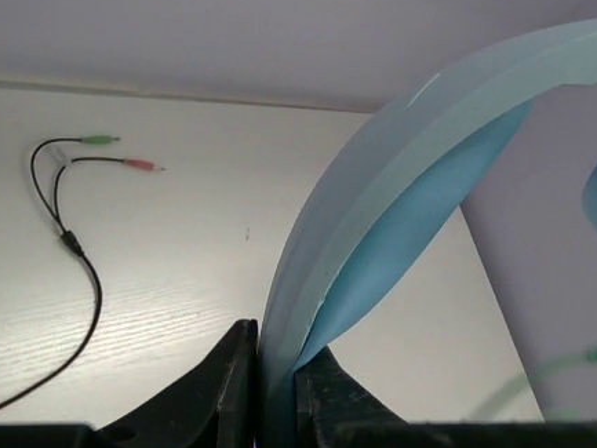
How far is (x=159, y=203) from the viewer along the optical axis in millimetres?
611

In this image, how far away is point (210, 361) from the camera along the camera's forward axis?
0.11 metres

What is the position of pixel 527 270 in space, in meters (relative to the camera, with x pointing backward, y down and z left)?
(-0.878, 0.077, -0.375)

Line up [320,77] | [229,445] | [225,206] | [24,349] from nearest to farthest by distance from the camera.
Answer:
[229,445]
[24,349]
[225,206]
[320,77]

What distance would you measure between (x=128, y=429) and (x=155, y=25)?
575 millimetres

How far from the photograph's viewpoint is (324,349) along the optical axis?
115mm

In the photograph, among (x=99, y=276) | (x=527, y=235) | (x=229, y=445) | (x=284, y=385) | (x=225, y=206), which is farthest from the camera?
(x=527, y=235)

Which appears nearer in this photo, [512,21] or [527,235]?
[512,21]

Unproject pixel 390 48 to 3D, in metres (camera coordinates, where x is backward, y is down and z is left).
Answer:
(-0.767, -0.240, -0.127)

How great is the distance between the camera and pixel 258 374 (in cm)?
11.5

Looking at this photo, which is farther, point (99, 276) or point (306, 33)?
point (306, 33)

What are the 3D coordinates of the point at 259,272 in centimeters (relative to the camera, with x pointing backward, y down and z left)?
(-65.1, 5.9, 4.7)

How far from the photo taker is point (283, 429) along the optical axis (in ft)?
0.35

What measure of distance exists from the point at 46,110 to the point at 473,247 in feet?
2.24

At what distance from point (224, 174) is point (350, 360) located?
28.4 cm

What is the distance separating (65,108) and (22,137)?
0.203 ft

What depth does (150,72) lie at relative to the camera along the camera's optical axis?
647 millimetres

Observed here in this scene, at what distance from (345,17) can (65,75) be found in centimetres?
33.0

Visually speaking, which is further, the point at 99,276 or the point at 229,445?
the point at 99,276

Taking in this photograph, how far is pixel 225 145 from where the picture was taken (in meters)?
0.70

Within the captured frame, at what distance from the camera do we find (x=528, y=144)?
87.0cm

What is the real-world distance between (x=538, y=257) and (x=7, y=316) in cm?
75.5

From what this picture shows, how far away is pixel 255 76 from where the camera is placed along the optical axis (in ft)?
2.37
